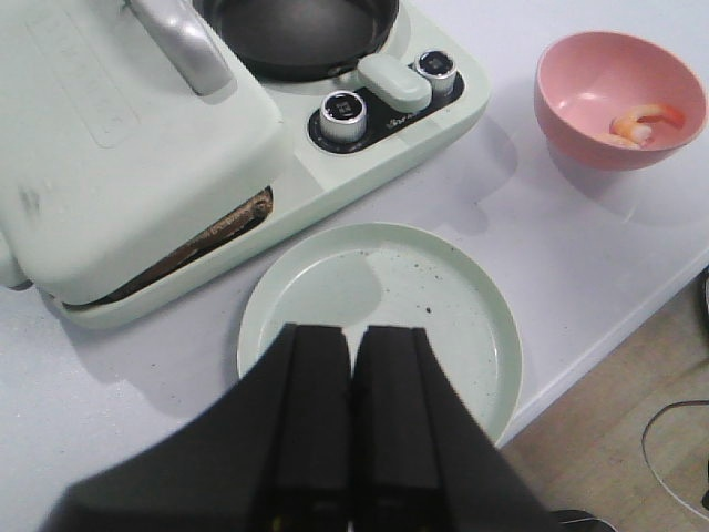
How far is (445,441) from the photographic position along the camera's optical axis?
7.8 cm

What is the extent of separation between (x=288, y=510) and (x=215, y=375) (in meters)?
0.31

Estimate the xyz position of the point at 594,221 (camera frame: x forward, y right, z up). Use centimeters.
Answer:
(44.0, 19.1, 1.8)

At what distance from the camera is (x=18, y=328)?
1.220 feet

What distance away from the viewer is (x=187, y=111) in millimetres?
312

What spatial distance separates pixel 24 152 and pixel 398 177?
10.38 inches

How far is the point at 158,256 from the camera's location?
1.020 feet

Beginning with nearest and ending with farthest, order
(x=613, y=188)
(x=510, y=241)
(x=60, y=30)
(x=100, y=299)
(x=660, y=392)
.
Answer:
(x=100, y=299), (x=60, y=30), (x=510, y=241), (x=613, y=188), (x=660, y=392)

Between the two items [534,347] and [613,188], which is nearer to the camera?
[534,347]

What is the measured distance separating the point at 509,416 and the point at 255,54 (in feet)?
1.07

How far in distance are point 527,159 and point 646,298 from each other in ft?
0.48

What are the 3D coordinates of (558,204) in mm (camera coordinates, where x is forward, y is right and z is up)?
(447, 166, 32)

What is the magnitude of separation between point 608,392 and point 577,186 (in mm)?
787

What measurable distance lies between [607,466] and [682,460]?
14.6 centimetres

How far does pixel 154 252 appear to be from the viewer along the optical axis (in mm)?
306

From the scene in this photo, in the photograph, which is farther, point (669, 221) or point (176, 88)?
point (669, 221)

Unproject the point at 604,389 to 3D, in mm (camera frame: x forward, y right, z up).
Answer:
(1094, 495, -290)

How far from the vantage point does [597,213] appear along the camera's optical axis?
444mm

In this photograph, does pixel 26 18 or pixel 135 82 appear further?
pixel 26 18

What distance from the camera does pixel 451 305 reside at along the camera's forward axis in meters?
0.39

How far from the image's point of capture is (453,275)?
1.315 ft

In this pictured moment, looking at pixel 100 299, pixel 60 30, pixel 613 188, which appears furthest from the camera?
pixel 613 188

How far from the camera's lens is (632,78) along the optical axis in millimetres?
483
